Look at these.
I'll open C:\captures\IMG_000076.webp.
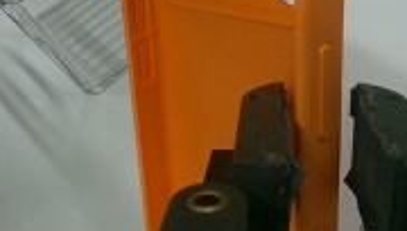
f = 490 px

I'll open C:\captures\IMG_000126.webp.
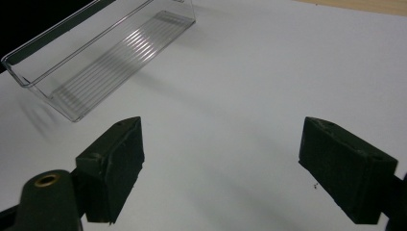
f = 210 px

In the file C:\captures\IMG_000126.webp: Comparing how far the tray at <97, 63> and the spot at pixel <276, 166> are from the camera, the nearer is the spot at pixel <276, 166>.
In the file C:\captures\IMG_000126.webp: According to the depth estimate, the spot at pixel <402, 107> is 197 millimetres from the camera.
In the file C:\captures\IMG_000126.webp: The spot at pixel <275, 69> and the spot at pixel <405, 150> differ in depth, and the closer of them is the spot at pixel <405, 150>.
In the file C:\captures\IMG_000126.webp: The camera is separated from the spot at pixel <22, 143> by 270 millimetres.
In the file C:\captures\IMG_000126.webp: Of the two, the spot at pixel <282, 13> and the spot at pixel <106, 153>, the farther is the spot at pixel <282, 13>.
